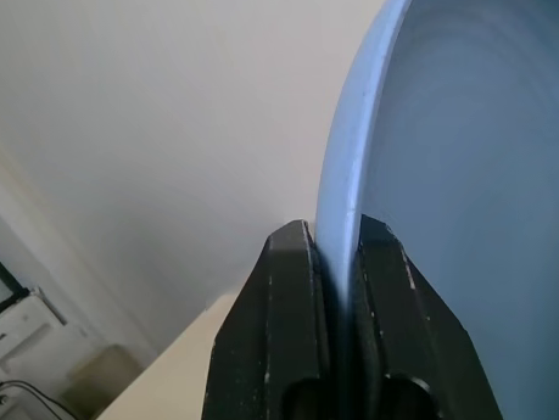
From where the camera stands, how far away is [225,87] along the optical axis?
2.662 ft

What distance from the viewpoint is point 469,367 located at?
0.063 meters

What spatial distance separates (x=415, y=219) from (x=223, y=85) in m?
0.731

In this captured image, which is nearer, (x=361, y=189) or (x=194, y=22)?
(x=361, y=189)

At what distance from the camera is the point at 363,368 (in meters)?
0.065

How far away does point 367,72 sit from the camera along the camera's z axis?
0.264 ft

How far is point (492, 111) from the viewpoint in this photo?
0.151m

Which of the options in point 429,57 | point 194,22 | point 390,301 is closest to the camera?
point 390,301

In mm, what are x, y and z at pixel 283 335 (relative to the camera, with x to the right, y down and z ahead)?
(0, 17, 64)

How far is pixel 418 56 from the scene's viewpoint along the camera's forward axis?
0.123 metres

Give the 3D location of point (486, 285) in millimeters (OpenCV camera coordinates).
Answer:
(65, 24, 151)

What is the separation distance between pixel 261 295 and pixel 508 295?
0.120m

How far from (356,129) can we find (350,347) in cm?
3.4

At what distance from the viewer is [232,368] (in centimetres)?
6.3

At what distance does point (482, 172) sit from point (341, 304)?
96 mm

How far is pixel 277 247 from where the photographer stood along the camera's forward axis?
0.075 meters

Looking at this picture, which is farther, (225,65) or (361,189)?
(225,65)
